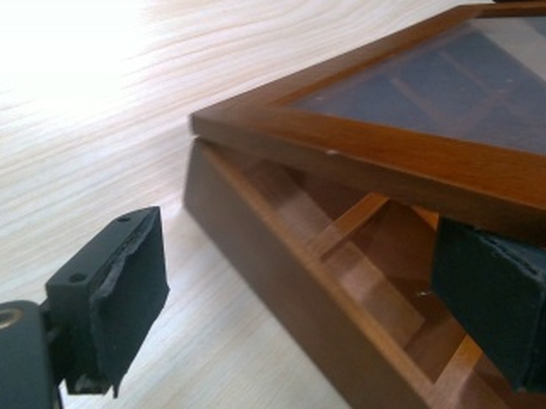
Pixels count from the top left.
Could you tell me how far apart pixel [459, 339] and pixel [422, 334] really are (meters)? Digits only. 0.019
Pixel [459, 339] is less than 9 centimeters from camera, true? No.
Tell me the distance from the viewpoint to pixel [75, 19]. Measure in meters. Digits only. 0.246
